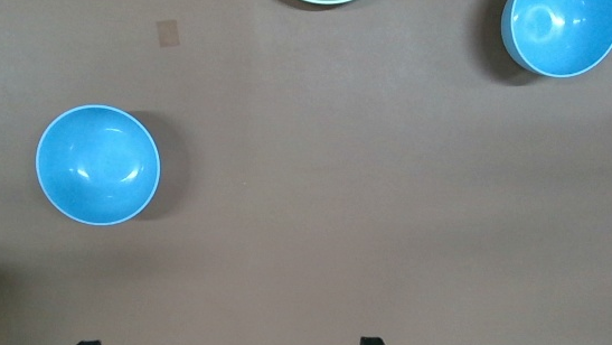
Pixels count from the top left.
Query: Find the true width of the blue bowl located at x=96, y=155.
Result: Approx. 0.133 m
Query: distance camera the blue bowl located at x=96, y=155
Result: Approx. 0.520 m
